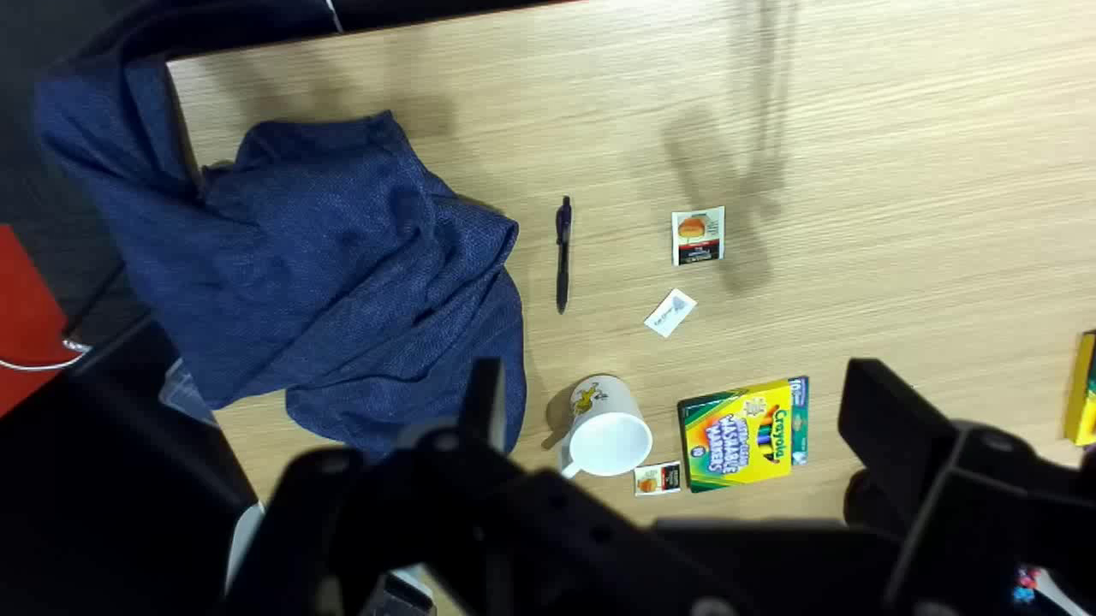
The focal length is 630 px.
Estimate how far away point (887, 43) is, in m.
0.614
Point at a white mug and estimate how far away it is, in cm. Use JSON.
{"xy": [610, 443], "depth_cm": 74.4}
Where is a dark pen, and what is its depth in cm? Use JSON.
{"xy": [562, 254], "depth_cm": 68.8}
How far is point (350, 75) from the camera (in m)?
0.574
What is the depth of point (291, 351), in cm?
63.2
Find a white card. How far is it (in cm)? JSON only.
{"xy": [670, 313], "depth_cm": 75.2}
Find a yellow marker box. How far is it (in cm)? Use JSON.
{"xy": [744, 435], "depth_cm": 86.8}
